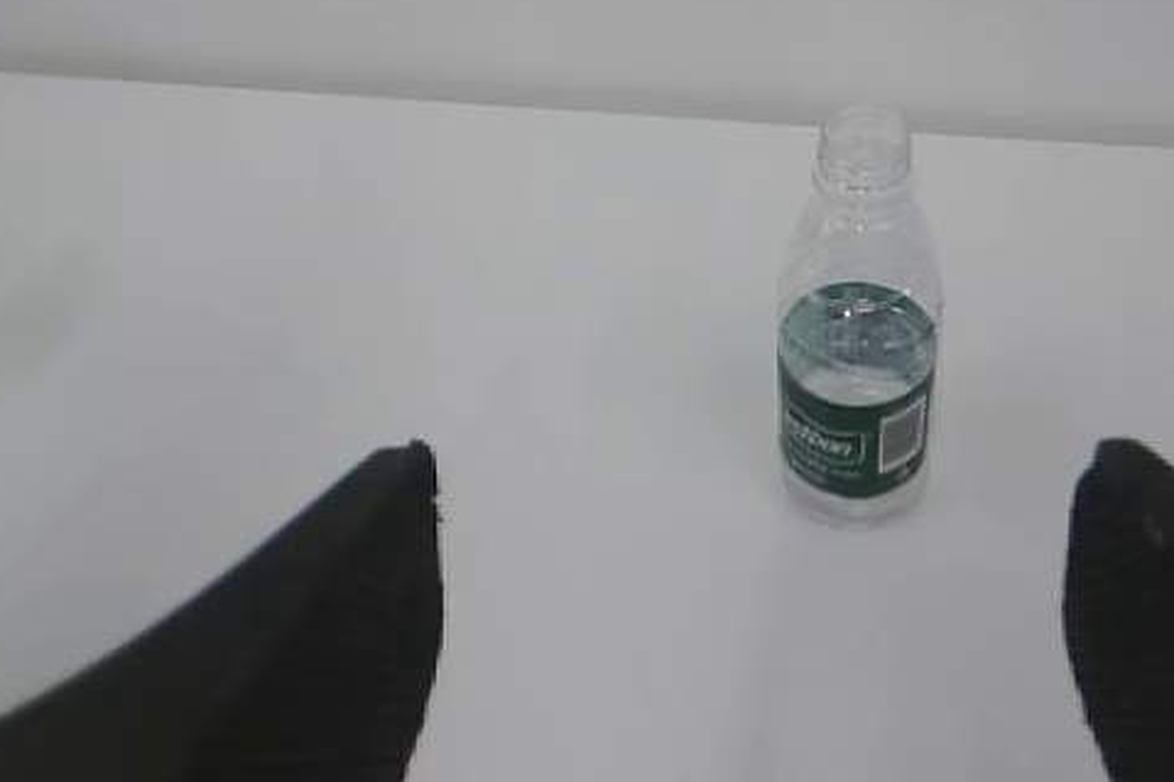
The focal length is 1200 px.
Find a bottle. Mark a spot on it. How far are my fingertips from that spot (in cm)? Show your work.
Where the fingertips would meet: pixel (743, 484), depth ≈ 12.1 cm
Bottle: pixel (861, 329), depth ≈ 39.7 cm
Ahead = object depth − fingertip depth = 39.7 − 12.1 = 27.6 cm
Right of the fingertips ≈ 3.6 cm
Down from the fingertips ≈ 0.7 cm
Total distance = √(ahead² + right² + down²) = √(27.6² + 3.6² + 0.7²) = 27.8 cm
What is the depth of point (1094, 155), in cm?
63.6
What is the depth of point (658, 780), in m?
0.397
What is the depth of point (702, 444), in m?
0.501
